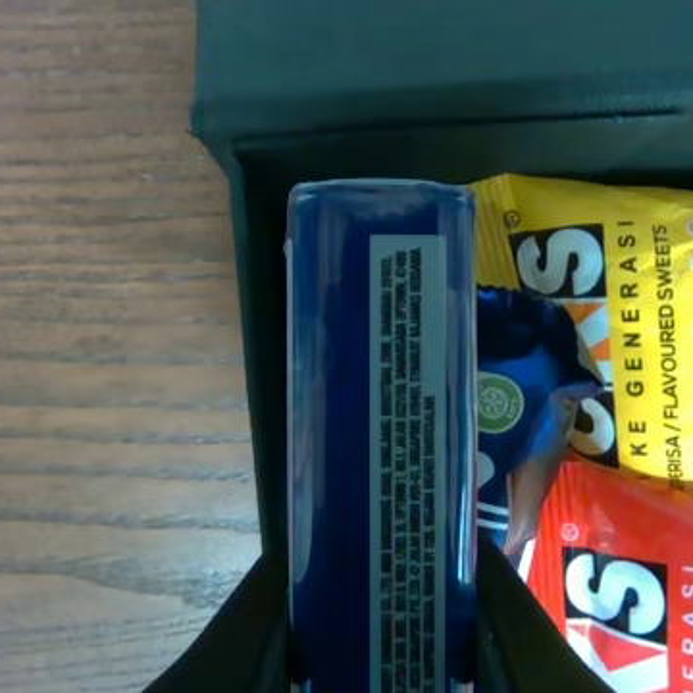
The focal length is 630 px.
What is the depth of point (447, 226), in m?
0.07
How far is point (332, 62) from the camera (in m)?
0.10
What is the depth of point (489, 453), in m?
0.11
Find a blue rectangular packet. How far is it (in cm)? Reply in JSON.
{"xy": [380, 231], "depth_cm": 7.1}
